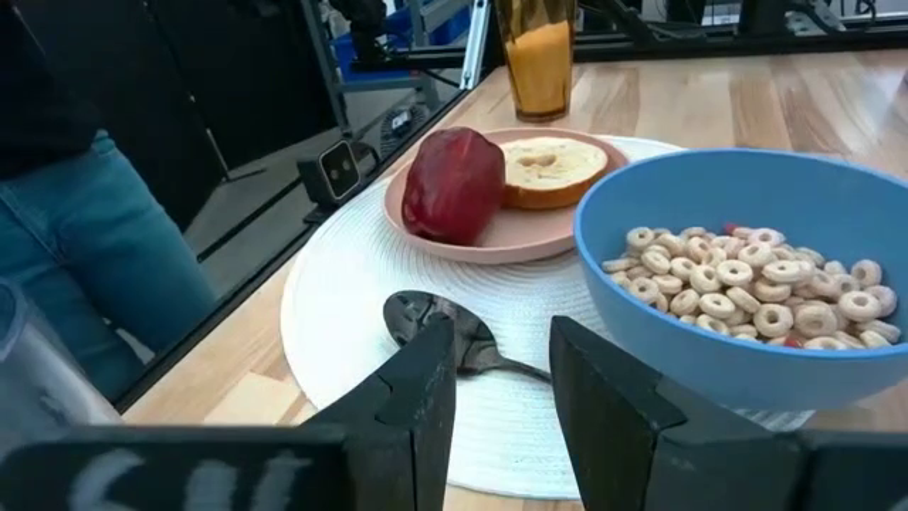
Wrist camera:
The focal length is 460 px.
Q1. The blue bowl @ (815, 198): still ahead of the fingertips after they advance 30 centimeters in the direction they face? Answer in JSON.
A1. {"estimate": false}

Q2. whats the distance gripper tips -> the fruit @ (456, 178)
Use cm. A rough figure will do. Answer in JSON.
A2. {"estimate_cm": 20}

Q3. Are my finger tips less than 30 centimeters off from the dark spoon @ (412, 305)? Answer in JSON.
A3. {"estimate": true}

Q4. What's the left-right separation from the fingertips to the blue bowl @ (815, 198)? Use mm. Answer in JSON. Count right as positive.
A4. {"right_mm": 176}

